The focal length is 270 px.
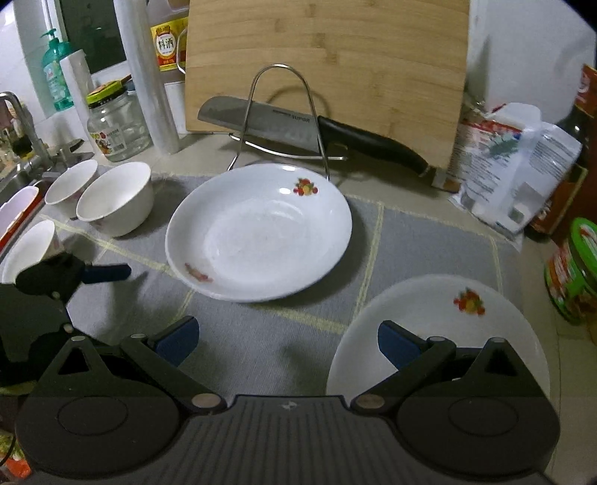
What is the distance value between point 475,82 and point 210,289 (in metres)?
0.419

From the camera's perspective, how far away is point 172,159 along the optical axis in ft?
1.378

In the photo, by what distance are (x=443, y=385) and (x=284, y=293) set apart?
0.523 ft

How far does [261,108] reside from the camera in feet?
0.980

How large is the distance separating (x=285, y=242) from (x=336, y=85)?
18.8 cm

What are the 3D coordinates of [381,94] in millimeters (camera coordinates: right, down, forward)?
(101, -179, 257)

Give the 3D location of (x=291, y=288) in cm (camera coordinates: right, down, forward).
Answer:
(0.2, 2.5, 21.6)

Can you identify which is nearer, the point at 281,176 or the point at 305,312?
the point at 305,312

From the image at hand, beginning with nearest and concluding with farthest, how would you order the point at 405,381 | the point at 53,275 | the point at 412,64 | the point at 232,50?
the point at 405,381
the point at 53,275
the point at 412,64
the point at 232,50

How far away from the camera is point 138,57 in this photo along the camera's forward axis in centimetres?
28.5

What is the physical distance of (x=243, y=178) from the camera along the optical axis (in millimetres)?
316

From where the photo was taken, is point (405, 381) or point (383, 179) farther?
point (383, 179)

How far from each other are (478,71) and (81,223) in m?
0.616

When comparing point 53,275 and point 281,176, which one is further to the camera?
point 281,176

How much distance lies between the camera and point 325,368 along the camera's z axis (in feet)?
0.662

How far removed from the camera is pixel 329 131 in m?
0.284

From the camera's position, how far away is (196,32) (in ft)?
0.889

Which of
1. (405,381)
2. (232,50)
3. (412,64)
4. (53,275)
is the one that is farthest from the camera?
(232,50)

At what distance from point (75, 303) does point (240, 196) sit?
0.781ft

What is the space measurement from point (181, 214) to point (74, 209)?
21.4cm

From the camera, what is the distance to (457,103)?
0.750 feet

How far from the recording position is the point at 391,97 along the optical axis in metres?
0.255

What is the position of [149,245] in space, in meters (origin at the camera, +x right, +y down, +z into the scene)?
(-0.162, -0.013, 0.296)
